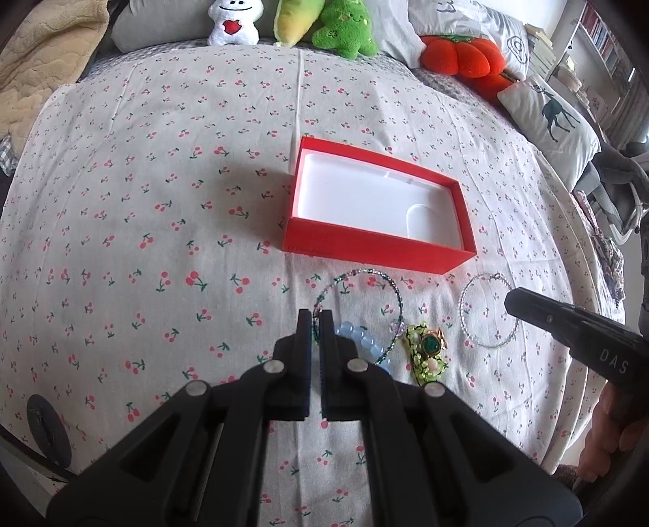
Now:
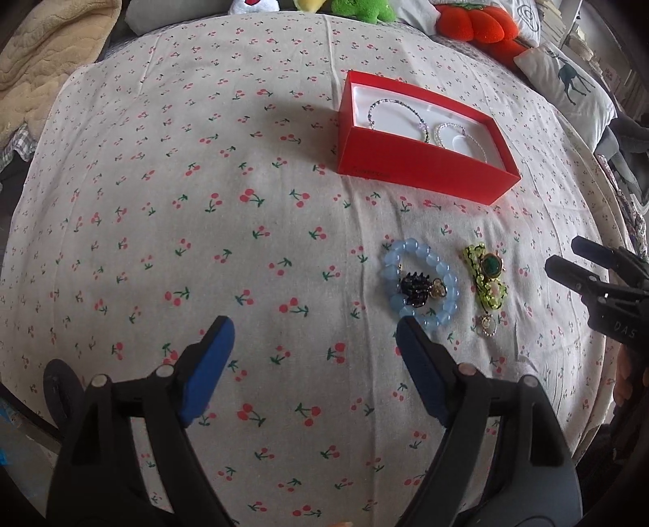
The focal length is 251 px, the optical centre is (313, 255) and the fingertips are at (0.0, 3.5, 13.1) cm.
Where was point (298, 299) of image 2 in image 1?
[235, 377]
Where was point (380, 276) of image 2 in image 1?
[312, 358]
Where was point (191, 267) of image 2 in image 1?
[145, 341]
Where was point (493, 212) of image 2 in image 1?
[446, 282]
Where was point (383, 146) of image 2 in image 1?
[325, 233]
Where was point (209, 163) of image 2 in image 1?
[161, 235]
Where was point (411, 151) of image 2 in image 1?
[354, 238]
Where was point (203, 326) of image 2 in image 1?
[157, 392]
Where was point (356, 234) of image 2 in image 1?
[291, 320]
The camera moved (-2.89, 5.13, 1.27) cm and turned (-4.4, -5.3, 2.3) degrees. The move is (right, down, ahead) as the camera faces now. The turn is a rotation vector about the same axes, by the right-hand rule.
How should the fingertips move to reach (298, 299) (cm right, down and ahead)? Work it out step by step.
In image 1: (235, 377)
Lens distortion: too large to triangulate
Estimated depth ≈ 15.9 cm
Right of the camera = (x - centre x) × depth / focal length = (298 - 313) × 15.9 / 251 = -1.0 cm
Down from the camera = (y - centre y) × depth / focal length = (299 - 255) × 15.9 / 251 = 2.8 cm
Offset = (right, down, depth) - fingertips = (-1.0, 2.8, 15.9) - (0.0, 3.5, 13.1) = (-1.0, -0.7, 2.8) cm
Would the fingertips close on that exact spot? no
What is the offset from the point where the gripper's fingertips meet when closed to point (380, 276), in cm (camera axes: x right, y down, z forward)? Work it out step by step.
In image 1: (312, 358)
Lens distortion: too large to triangulate
Estimated depth ≈ 17.3 cm
Right of the camera ≈ 4.8 cm
Down from the camera ≈ 1.5 cm
Offset = (right, down, depth) - fingertips = (4.8, 1.5, 17.3) - (0.0, 3.5, 13.1) = (4.8, -2.0, 4.2) cm
Would the fingertips close on that exact spot? no
